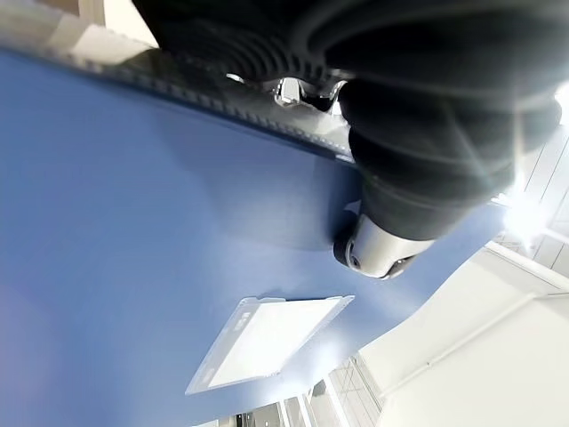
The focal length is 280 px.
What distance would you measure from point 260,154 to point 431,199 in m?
0.052

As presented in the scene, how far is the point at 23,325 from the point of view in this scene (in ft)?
0.345

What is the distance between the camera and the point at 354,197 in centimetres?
11.7

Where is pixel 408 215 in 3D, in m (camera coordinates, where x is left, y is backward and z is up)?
(-0.038, -0.091, 0.004)

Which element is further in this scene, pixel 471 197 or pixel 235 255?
pixel 235 255

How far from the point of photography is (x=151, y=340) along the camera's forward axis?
14.5cm

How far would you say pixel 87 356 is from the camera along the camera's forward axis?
5.44 inches

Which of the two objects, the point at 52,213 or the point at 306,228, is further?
the point at 306,228

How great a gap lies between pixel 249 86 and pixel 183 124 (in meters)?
0.034

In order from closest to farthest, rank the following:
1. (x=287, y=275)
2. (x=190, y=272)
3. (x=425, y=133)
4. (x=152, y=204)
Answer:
(x=425, y=133) < (x=152, y=204) < (x=190, y=272) < (x=287, y=275)

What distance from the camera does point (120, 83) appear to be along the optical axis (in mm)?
62

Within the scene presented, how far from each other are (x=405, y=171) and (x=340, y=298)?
0.390ft

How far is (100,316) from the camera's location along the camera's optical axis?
4.72 inches

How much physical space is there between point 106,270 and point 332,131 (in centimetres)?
9.9

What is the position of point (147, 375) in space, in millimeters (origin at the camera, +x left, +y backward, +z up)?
(86, -169, -88)

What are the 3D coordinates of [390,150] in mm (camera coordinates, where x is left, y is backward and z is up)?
(-26, -73, 20)

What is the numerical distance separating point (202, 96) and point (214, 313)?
0.107 m

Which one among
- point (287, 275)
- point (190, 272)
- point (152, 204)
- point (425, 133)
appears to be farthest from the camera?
point (287, 275)

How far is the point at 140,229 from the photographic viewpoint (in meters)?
0.096

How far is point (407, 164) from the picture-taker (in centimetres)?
7.4

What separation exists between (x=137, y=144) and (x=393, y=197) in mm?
74

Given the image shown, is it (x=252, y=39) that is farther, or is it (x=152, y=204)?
(x=152, y=204)

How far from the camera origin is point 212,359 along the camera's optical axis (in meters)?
0.178
